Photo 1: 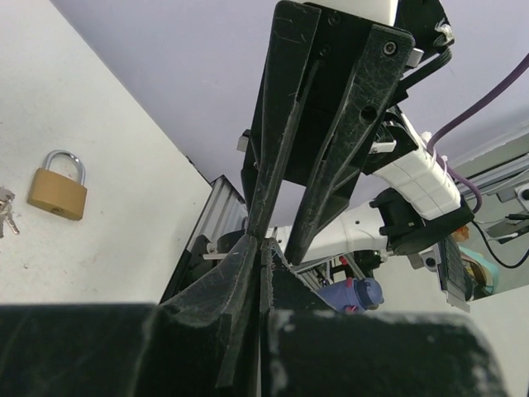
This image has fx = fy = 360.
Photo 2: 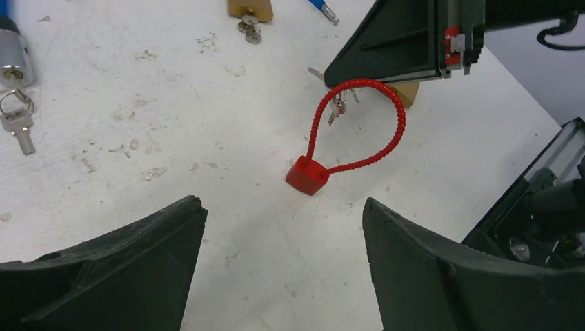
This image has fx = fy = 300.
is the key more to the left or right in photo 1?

Left

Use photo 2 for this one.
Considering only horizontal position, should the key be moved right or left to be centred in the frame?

Right

